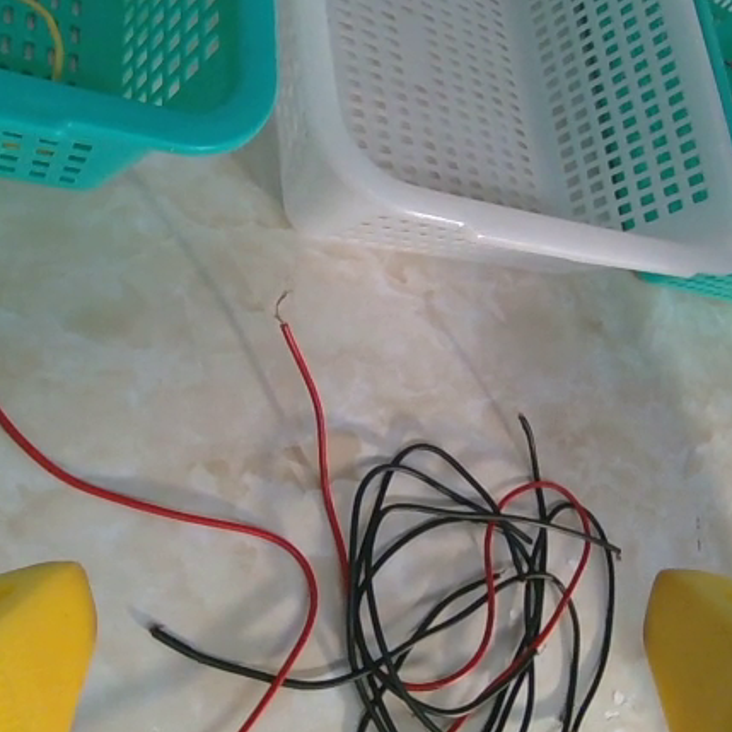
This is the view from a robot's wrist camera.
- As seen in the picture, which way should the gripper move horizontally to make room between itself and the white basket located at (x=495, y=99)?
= left
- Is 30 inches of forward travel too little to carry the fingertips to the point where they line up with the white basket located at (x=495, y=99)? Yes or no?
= no
